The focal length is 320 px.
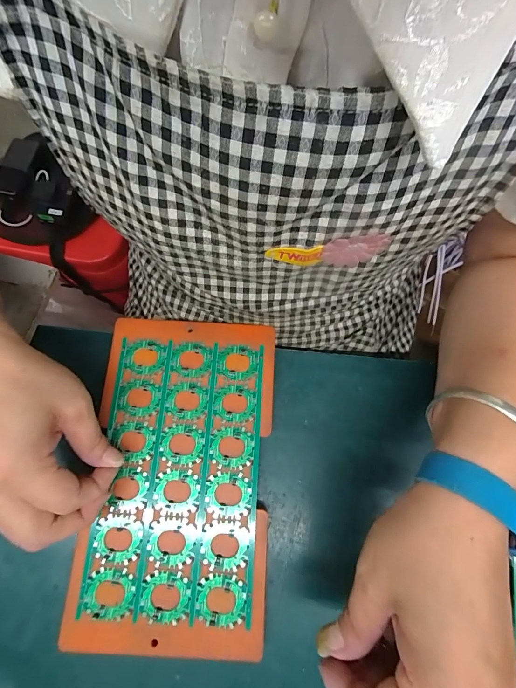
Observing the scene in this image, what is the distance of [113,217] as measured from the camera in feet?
0.694

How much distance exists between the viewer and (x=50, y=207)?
0.601 meters

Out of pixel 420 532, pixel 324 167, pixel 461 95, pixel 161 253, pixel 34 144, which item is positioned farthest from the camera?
pixel 34 144

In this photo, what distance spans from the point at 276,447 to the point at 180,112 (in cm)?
23.4

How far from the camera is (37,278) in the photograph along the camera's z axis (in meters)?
0.294

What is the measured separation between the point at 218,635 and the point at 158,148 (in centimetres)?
30.0

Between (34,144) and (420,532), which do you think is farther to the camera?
(34,144)

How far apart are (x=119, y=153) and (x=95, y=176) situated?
3.3 cm

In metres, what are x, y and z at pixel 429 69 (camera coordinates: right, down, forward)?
(0.057, -0.091, 0.107)

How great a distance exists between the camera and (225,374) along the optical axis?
0.874 ft

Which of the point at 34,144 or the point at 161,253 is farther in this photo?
the point at 34,144

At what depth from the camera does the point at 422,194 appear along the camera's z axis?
6.36 inches

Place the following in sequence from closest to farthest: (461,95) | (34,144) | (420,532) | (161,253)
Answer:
1. (461,95)
2. (420,532)
3. (161,253)
4. (34,144)

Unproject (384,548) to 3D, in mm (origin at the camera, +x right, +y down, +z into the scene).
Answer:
(66, 106, 166)

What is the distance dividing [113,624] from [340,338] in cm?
29.2

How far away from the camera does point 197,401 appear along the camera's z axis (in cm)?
26.0

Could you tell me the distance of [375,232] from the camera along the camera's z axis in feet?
0.590

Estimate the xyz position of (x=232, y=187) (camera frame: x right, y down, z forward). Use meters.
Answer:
(-0.012, -0.075, 0.152)

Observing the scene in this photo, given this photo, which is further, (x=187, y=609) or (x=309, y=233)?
(x=187, y=609)

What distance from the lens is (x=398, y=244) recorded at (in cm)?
19.6

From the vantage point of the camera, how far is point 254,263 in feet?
0.695

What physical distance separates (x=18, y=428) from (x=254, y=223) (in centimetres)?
17.2

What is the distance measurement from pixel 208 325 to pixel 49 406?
134 mm
